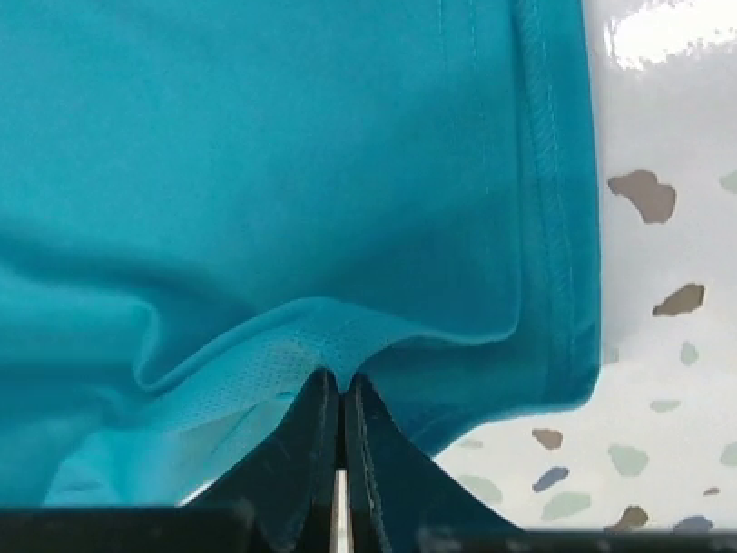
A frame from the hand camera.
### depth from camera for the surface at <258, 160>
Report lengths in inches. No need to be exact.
8 inches.

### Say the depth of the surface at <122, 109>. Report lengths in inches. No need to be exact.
Maybe 8 inches.

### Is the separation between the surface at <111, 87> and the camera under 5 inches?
No.

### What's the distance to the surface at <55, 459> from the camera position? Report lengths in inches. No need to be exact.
The camera is 10 inches from the surface at <55, 459>.

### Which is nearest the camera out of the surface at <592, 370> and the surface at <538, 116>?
The surface at <538, 116>, I think.

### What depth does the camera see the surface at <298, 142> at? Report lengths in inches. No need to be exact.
It's roughly 8 inches from the lens.

